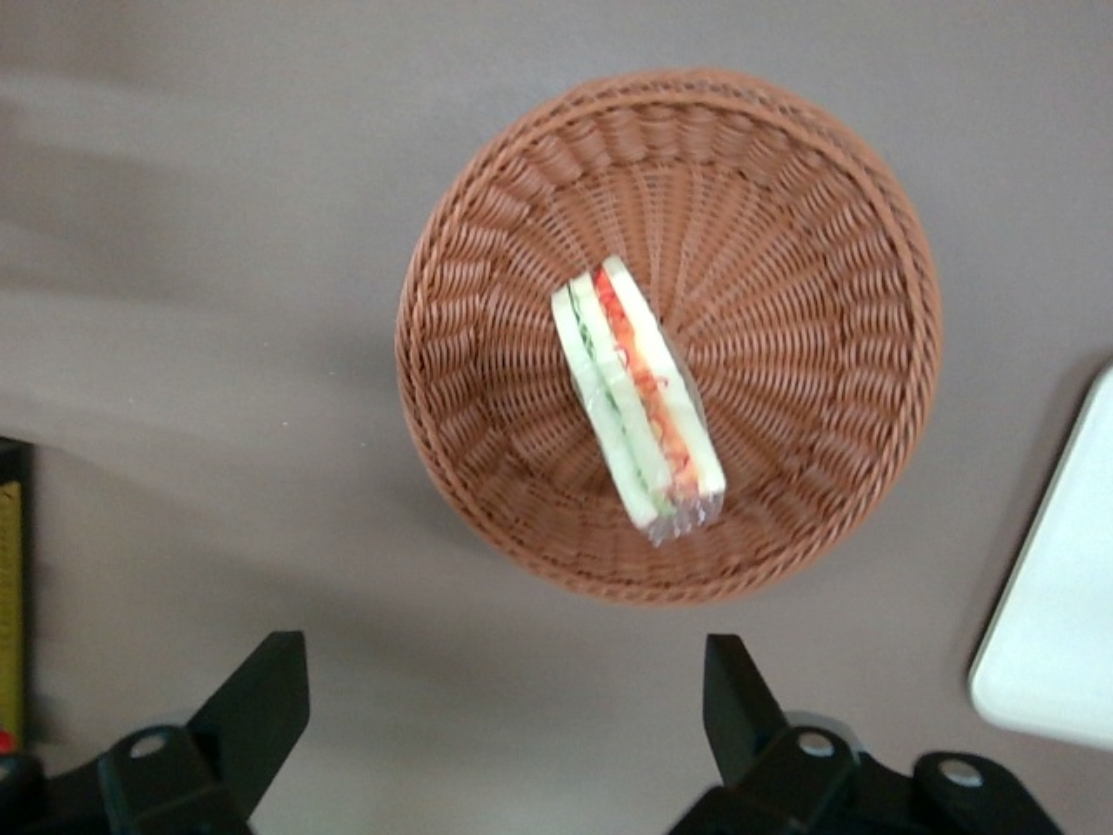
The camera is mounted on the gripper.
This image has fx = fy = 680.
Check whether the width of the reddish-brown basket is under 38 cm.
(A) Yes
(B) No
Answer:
(A) Yes
